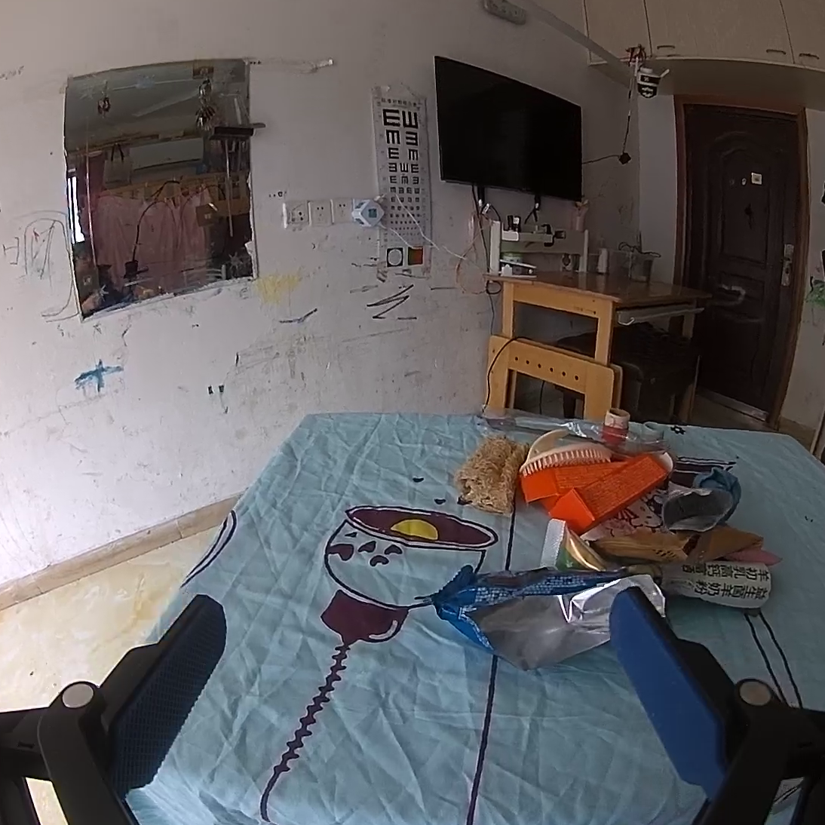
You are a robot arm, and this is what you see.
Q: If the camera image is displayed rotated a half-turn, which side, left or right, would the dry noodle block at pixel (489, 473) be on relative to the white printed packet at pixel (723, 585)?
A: right
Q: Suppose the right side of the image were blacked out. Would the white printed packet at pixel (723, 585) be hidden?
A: yes
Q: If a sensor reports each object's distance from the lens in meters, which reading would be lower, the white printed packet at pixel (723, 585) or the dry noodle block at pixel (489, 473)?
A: the white printed packet
